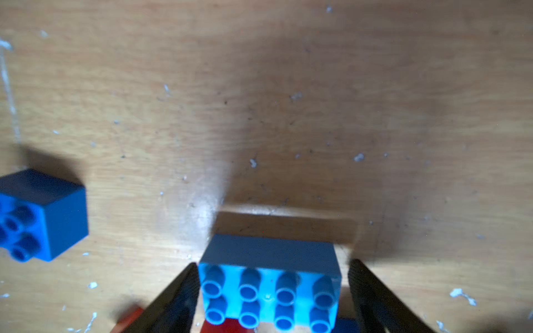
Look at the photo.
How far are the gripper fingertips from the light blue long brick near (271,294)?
1.1 cm
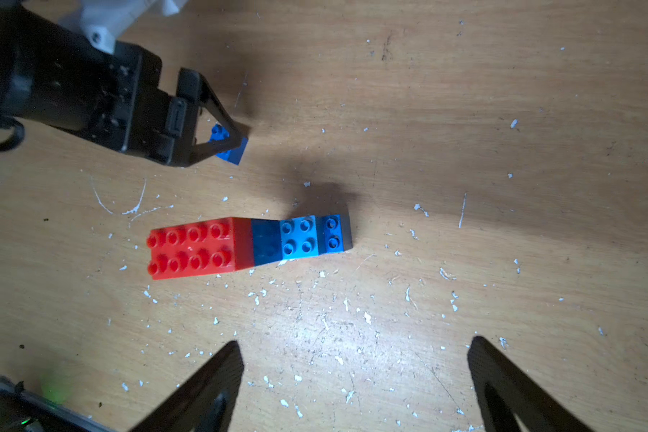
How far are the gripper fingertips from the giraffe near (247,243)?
9.9 cm
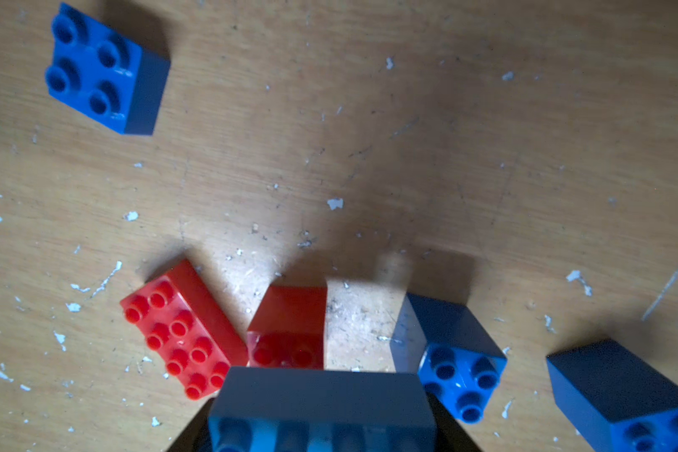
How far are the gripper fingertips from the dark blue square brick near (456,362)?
5.7 cm
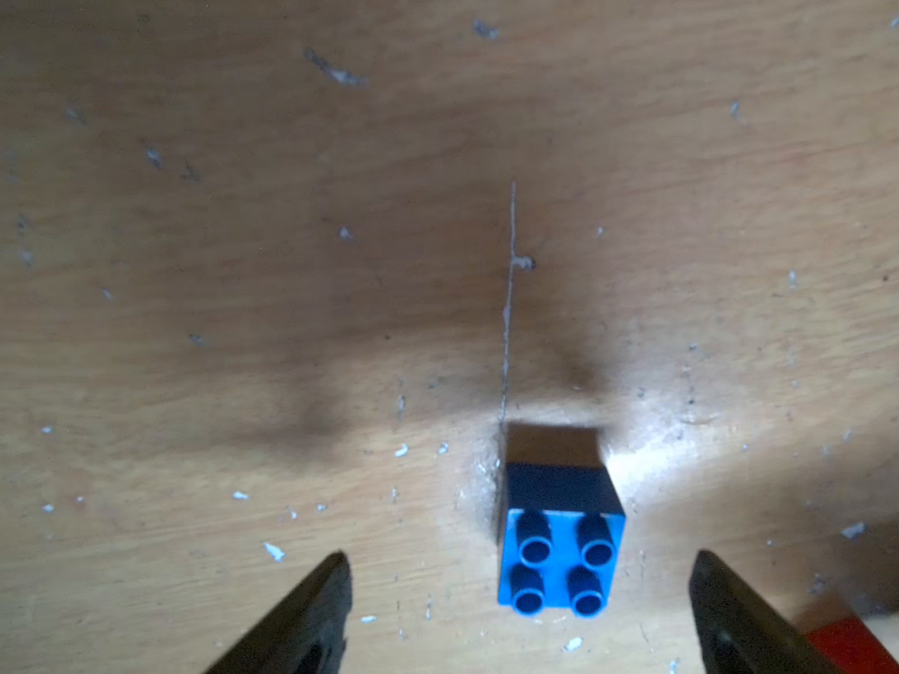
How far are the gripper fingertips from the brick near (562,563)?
1.7 cm
